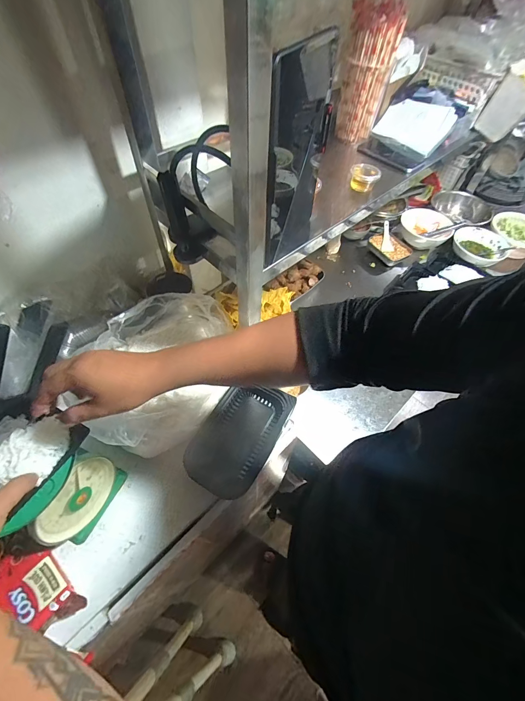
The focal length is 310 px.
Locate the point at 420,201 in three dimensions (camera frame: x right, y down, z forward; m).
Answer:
(0.621, -0.588, 1.196)

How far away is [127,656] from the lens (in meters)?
1.134

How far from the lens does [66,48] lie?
43.5 centimetres

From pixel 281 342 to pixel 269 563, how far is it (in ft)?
4.162

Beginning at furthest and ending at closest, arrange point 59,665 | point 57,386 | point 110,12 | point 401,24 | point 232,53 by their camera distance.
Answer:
point 401,24
point 110,12
point 57,386
point 232,53
point 59,665

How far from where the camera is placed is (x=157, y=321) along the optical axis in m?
0.672

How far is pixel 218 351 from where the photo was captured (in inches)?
14.20

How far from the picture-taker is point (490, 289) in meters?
0.249

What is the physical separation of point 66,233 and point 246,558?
132.3cm

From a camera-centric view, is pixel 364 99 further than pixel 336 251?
No

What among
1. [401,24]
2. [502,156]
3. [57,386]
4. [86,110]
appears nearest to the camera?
[57,386]

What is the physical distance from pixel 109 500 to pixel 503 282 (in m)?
0.660

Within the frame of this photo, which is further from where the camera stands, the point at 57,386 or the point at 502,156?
the point at 502,156

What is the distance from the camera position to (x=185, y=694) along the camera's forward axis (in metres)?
0.791

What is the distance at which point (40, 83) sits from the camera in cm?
44.8

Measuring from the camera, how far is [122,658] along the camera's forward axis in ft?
3.696

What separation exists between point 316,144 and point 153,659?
1.754 meters

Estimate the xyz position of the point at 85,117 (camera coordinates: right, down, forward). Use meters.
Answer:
(-0.289, -0.380, 0.499)

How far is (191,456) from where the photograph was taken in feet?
1.886

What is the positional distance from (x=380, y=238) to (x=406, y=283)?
8.22 inches

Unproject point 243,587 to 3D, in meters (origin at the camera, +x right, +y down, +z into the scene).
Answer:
(-0.074, 0.954, 1.262)

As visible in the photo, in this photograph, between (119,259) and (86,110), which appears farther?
(119,259)

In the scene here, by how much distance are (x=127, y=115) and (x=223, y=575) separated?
1.502m
